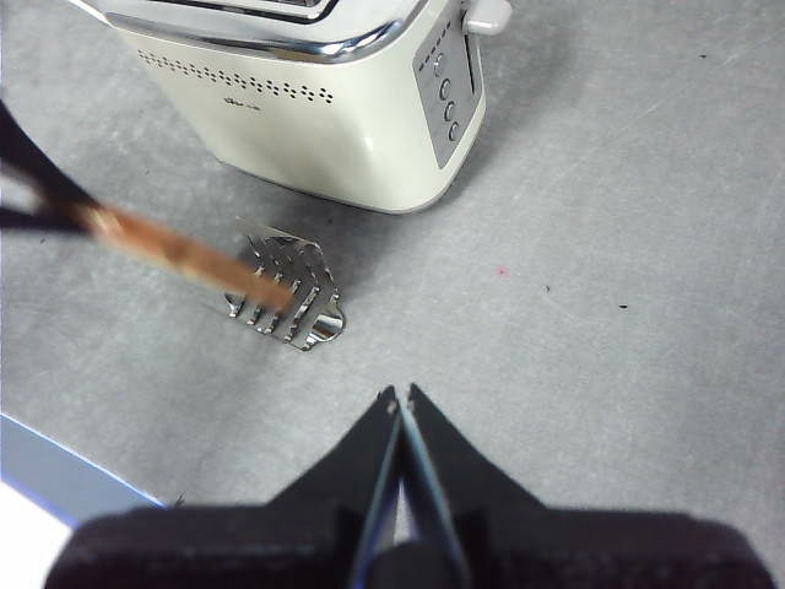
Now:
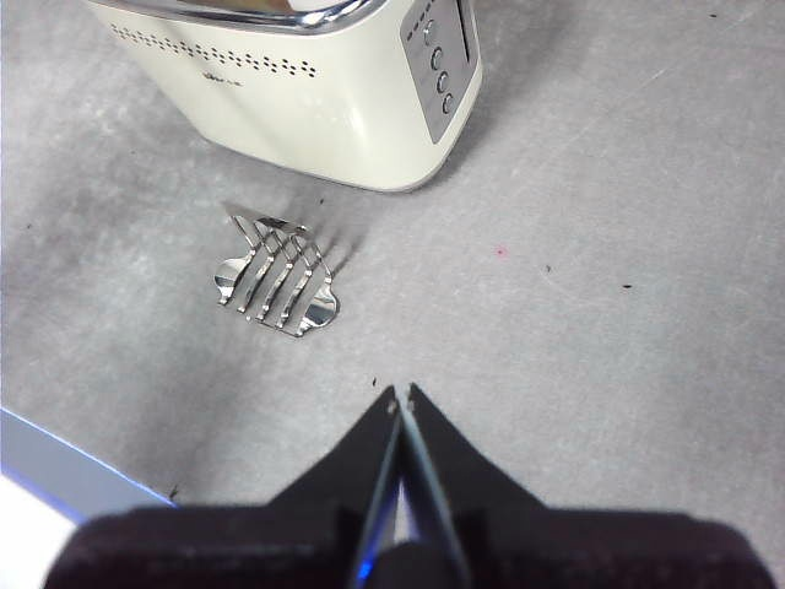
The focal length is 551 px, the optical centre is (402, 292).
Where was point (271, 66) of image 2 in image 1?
[291, 92]
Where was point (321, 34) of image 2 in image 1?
[340, 64]
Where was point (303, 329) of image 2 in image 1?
[310, 343]
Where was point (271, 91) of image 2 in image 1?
[288, 115]
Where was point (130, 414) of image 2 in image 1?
[137, 424]
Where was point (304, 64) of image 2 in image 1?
[322, 91]
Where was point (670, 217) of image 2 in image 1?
[663, 242]
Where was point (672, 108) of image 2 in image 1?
[665, 140]
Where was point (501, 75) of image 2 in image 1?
[503, 107]
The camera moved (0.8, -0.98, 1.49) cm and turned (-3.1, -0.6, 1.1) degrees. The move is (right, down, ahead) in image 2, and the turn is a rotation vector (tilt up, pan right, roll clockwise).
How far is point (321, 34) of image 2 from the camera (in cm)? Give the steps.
In image 1: (340, 64)
Lens distortion: small
With the camera's turn undone = (340, 64) rotated by (3.1, 0.6, -1.1) degrees = (340, 30)
Disparity in x = 340 - 321 = 19 px
Pixels from centre = 340 - 402 = -62 px
Depth = (focal length × move right - pixels from centre × move ahead) / disparity = (551 × 0.8 - (-62) × 1.49) / 19 = (440.8 - (-92.38)) / 19 = 533.18 / 19 = 28.1 cm
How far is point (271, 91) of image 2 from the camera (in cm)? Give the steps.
In image 1: (288, 115)
Lens distortion: small
With the camera's turn undone = (288, 115) rotated by (3.1, 0.6, -1.1) degrees = (288, 84)
Disparity in x = 288 - 271 = 17 px
Pixels from centre = 288 - 402 = -114 px
Depth = (focal length × move right - pixels from centre × move ahead) / disparity = (551 × 0.8 - (-114) × 1.49) / 17 = (440.8 - (-169.86)) / 17 = 610.66 / 17 = 35.9 cm
